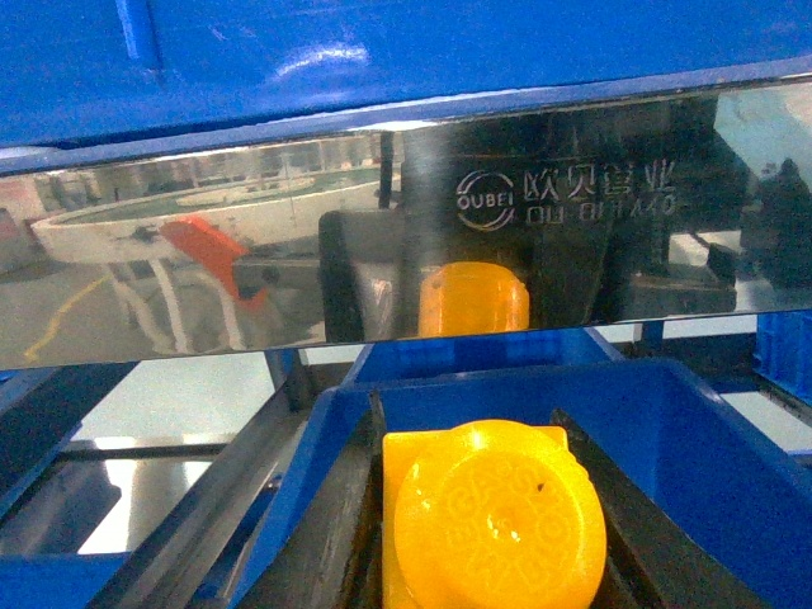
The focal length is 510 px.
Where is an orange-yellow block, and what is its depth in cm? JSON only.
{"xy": [495, 520], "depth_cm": 6.6}
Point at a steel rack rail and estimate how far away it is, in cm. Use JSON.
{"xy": [571, 229], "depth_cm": 13.7}
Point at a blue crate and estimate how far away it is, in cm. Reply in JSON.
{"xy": [711, 433], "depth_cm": 42.6}
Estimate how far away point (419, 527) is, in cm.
6.7
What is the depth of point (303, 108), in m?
0.13
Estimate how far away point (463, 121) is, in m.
0.13
